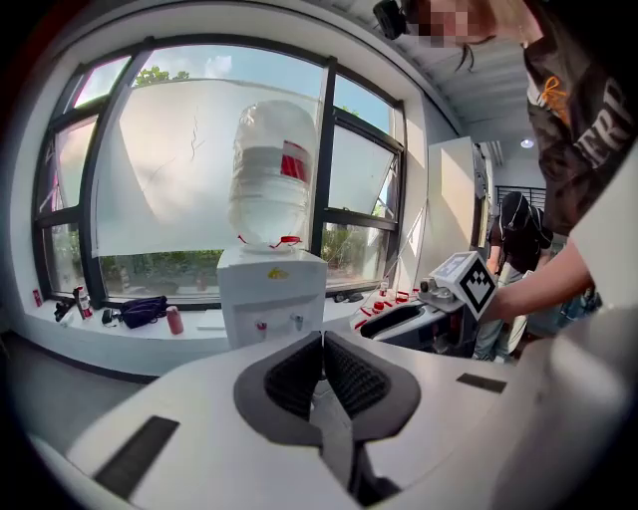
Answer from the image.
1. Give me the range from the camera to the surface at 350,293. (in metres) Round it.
About 1.34 metres
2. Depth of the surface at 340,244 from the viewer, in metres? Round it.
About 1.31 metres
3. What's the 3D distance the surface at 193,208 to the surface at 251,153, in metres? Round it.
About 0.73 metres
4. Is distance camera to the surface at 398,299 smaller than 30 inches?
No
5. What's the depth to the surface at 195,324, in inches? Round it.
About 26 inches
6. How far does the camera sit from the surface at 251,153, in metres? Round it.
About 0.33 metres
